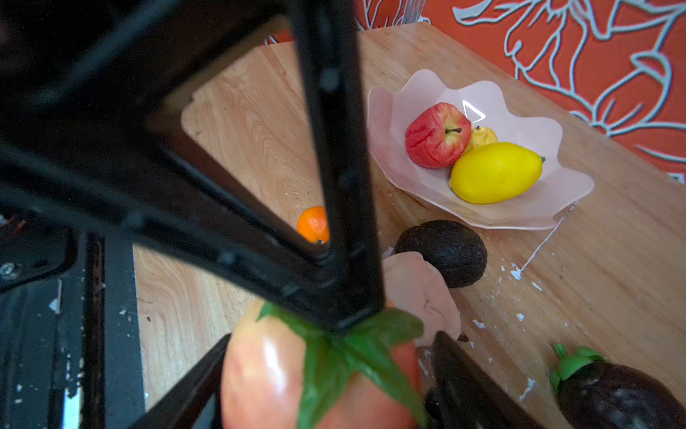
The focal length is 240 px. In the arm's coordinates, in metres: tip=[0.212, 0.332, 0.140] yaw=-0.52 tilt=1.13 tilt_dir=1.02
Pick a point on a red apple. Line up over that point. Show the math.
Red apple: at (439, 133)
Going straight down, the gripper lands at: (324, 380)
Gap right in the picture ≈ 0.124 m
Gap up in the picture ≈ 0.223 m
Picture right, in the arm's axes = (cos(yaw), sin(yaw)) = (cos(-0.52), sin(-0.52)) = (0.868, -0.497)
Picture up, in the arm's axes = (-sin(yaw), cos(yaw)) = (0.497, 0.868)
Move = gap right × picture right + gap up × picture up = 0.124 × (0.868, -0.497) + 0.223 × (0.497, 0.868) = (0.218, 0.132) m
Goal = tip + move = (0.212, 0.332) + (0.218, 0.132) = (0.430, 0.464) m
Distance to move = √(0.218² + 0.132²) = 0.255 m
Lined up before moving (within 0.02 m)? 0.255 ≥ 0.02, so no
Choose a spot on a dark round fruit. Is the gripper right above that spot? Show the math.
Dark round fruit: at (448, 245)
Going straight down, the gripper lands at: (324, 380)
Gap right in the picture ≈ 0.103 m
Gap up in the picture ≈ 0.089 m
Picture right, in the arm's axes = (cos(yaw), sin(yaw)) = (cos(-0.52), sin(-0.52)) = (0.868, -0.497)
Picture up, in the arm's axes = (-sin(yaw), cos(yaw)) = (0.497, 0.868)
Move = gap right × picture right + gap up × picture up = 0.103 × (0.868, -0.497) + 0.089 × (0.497, 0.868) = (0.134, 0.026) m
Goal = tip + move = (0.212, 0.332) + (0.134, 0.026) = (0.346, 0.358) m
Distance to move = √(0.134² + 0.026²) = 0.136 m
Lined up (within 0.02 m)? 0.136 ≥ 0.02, so no
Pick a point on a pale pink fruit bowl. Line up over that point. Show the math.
Pale pink fruit bowl: at (563, 185)
Going straight down, the gripper lands at: (324, 380)
Gap right in the picture ≈ 0.257 m
Gap up in the picture ≈ 0.168 m
Picture right, in the arm's axes = (cos(yaw), sin(yaw)) = (cos(-0.52), sin(-0.52)) = (0.868, -0.497)
Picture up, in the arm's axes = (-sin(yaw), cos(yaw)) = (0.497, 0.868)
Move = gap right × picture right + gap up × picture up = 0.257 × (0.868, -0.497) + 0.168 × (0.497, 0.868) = (0.307, 0.018) m
Goal = tip + move = (0.212, 0.332) + (0.307, 0.018) = (0.519, 0.350) m
Distance to move = √(0.307² + 0.018²) = 0.308 m
Lined up before moving (within 0.02 m)? 0.308 ≥ 0.02, so no
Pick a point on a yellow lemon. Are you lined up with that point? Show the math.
Yellow lemon: at (498, 170)
Going straight down, the gripper lands at: (324, 380)
Gap right in the picture ≈ 0.173 m
Gap up in the picture ≈ 0.168 m
Picture right, in the arm's axes = (cos(yaw), sin(yaw)) = (cos(-0.52), sin(-0.52)) = (0.868, -0.497)
Picture up, in the arm's axes = (-sin(yaw), cos(yaw)) = (0.497, 0.868)
Move = gap right × picture right + gap up × picture up = 0.173 × (0.868, -0.497) + 0.168 × (0.497, 0.868) = (0.234, 0.060) m
Goal = tip + move = (0.212, 0.332) + (0.234, 0.060) = (0.446, 0.392) m
Distance to move = √(0.234² + 0.060²) = 0.242 m
Lined up (within 0.02 m)? 0.242 ≥ 0.02, so no
